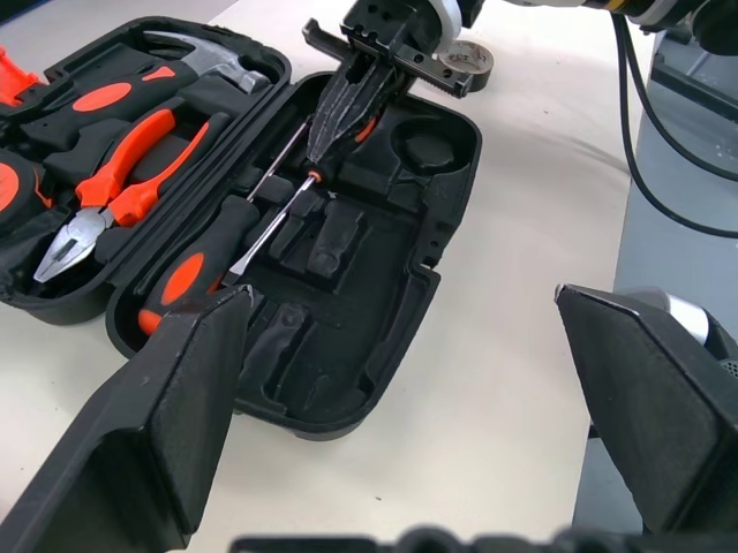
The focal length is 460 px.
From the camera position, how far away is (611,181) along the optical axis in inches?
13.42

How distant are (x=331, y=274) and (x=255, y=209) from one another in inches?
2.33

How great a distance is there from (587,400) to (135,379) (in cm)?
8.2

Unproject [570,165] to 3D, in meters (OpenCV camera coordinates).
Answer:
(0.154, -0.087, 0.346)

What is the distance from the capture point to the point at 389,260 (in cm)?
26.4

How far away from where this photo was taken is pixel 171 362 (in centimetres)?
6.7

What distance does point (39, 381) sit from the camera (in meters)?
0.217

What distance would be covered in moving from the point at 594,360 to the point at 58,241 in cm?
25.6

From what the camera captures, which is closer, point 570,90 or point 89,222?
point 89,222

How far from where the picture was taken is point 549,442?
0.743ft

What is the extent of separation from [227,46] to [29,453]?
29.6cm

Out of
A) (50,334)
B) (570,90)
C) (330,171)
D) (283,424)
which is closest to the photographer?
(283,424)

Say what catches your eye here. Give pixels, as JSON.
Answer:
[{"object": "dark tape roll", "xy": [471, 67]}]

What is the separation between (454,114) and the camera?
31.6cm

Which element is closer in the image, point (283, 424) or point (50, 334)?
point (283, 424)

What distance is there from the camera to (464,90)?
256 millimetres

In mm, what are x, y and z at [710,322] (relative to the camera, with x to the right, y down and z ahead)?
(226, 28, 297)

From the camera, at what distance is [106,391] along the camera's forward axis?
0.206 ft
